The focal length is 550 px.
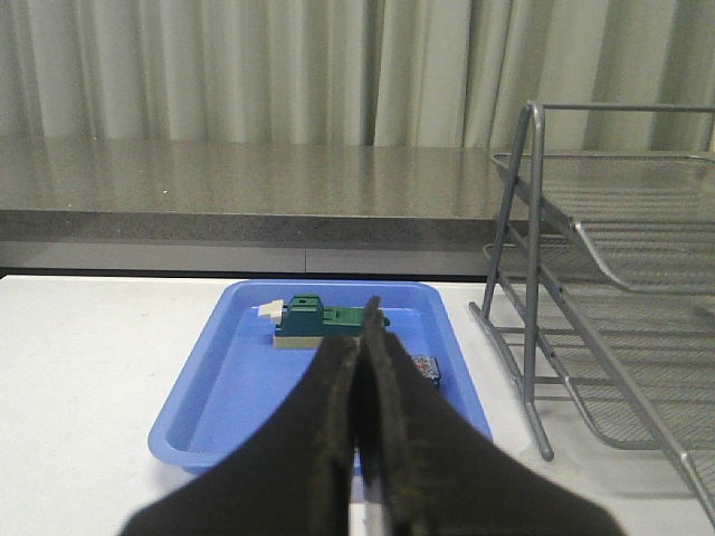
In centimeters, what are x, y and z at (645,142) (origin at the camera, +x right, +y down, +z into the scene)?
(67.4, -23.7, 129.9)

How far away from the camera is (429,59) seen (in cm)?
121.8

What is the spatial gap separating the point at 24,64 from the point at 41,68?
0.180ft

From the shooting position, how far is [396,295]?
2.263ft

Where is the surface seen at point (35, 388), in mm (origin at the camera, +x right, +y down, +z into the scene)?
(-305, 137, 522)

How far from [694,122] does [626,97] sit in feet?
0.53

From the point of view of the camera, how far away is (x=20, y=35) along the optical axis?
3.969ft

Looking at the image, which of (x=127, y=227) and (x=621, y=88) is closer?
(x=127, y=227)

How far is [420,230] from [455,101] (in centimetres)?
60.1

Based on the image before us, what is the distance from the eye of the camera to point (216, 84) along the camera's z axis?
4.123 ft

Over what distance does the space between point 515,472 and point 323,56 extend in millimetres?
1270

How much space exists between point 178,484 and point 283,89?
1.00 meters

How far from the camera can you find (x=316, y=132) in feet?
4.26

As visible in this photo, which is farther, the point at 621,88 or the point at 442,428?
the point at 621,88

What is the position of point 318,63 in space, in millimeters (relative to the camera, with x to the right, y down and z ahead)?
(-89, -408, 1244)

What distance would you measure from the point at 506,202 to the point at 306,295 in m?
0.24

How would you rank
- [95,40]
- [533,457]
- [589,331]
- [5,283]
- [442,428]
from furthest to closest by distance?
[95,40] → [5,283] → [533,457] → [589,331] → [442,428]

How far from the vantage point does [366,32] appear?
120.6cm

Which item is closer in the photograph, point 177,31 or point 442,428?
point 442,428

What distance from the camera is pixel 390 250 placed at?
770 mm

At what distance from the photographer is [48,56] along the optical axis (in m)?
1.22

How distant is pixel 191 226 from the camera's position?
0.75 metres

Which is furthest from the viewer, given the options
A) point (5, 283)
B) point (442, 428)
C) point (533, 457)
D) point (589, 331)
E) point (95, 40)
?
point (95, 40)
